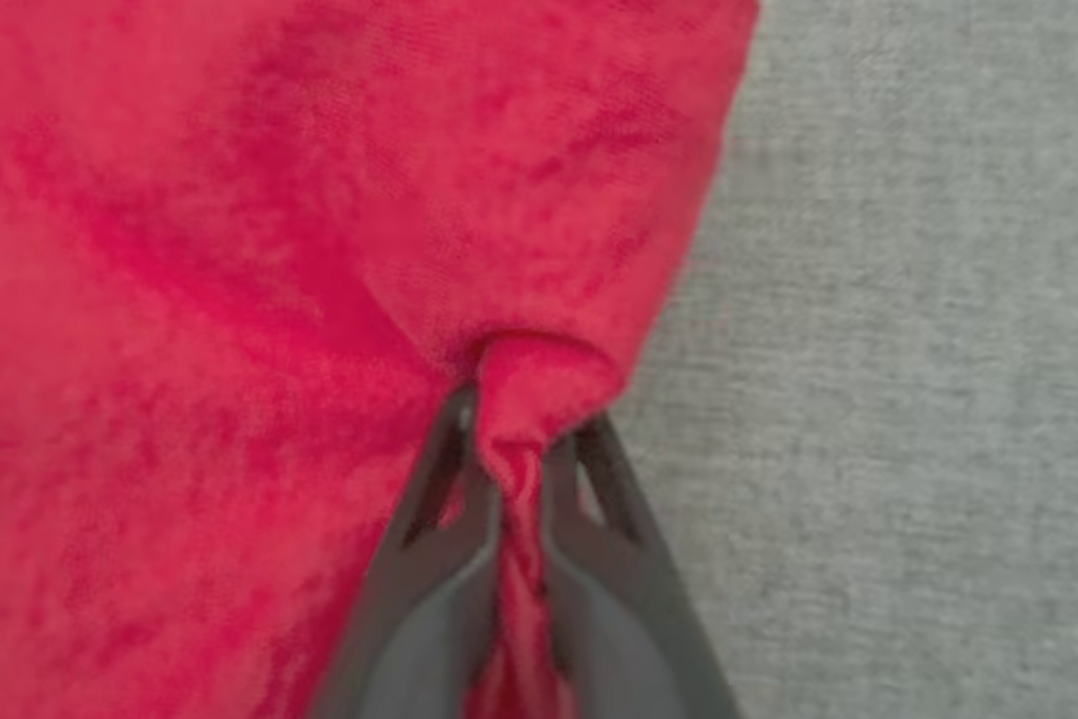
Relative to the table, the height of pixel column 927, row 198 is 0 millimeters.
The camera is 118 millimeters above the table.
